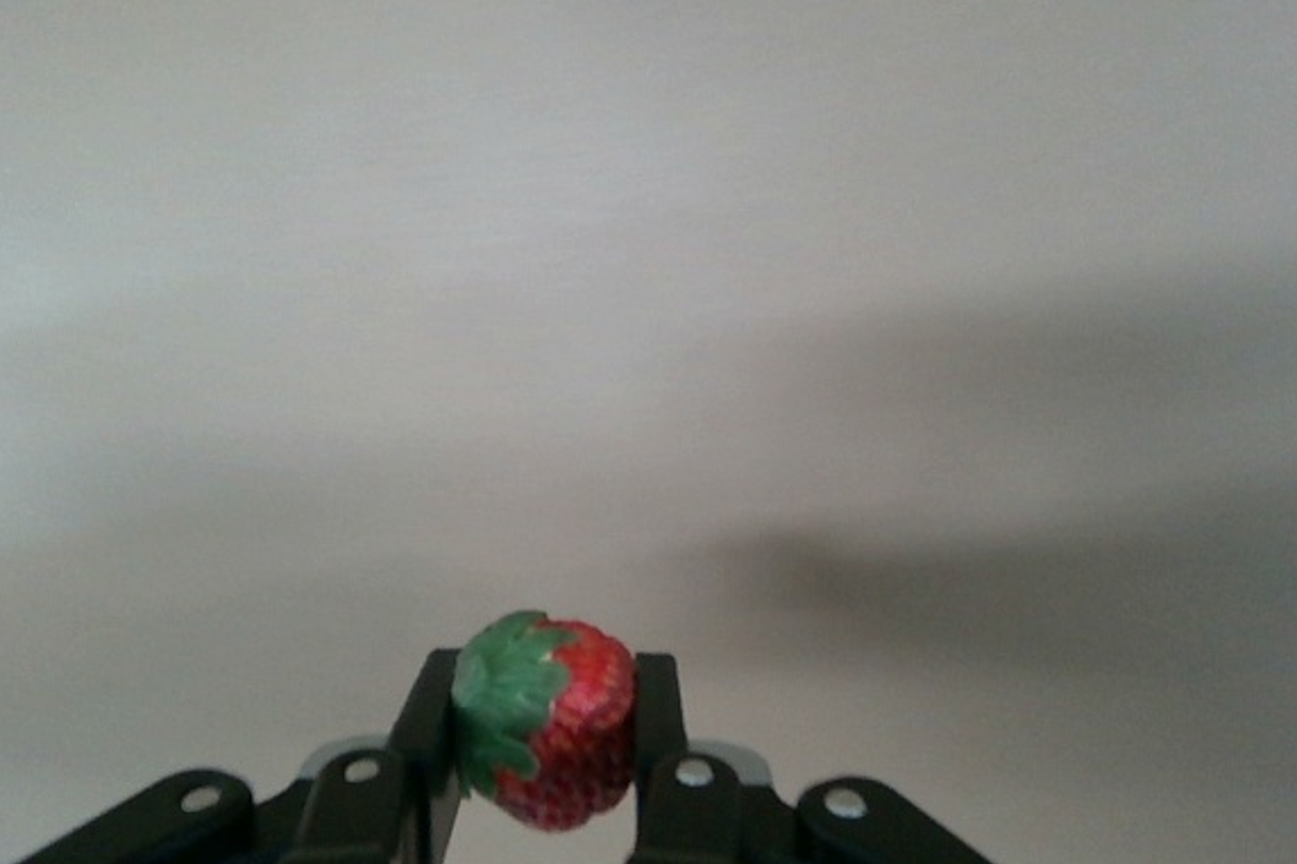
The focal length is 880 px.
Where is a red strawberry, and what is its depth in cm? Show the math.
Location: (545, 685)
Opposite edges: (543, 613), (543, 828)
Span in the image = 828 - 613 = 215 px
Physical span ≈ 3.3 cm
Depth = focal length × physical span / span in the image = 880 × 3.3 / 215 = 13.5 cm
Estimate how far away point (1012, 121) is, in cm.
21.4
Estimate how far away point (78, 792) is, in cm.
32.4
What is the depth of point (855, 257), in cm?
22.8
